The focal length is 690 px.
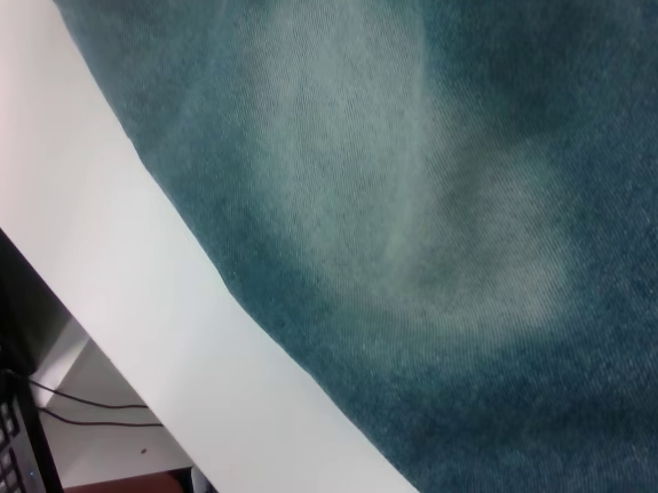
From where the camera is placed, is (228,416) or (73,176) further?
(73,176)

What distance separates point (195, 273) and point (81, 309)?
3.22 inches

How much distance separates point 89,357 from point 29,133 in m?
0.364

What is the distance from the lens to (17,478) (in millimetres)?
702

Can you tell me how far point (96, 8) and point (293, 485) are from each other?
26.2 centimetres

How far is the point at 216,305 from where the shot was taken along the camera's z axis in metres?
0.308

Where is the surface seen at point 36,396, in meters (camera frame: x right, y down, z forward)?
(-0.302, 0.155, 0.730)

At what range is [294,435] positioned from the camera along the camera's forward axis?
0.892ft

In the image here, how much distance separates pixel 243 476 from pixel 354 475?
0.179 feet

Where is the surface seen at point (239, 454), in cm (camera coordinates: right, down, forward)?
(-3.7, 8.6, 28.7)

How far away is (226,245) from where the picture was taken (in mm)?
289

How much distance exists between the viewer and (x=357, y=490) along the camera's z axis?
253 mm

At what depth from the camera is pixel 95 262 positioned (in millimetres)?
361

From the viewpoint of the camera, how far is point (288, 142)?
0.905 ft

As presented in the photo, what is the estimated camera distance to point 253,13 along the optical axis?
0.994 ft

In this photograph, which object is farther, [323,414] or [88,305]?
[88,305]

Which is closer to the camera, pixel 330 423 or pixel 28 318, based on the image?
pixel 330 423
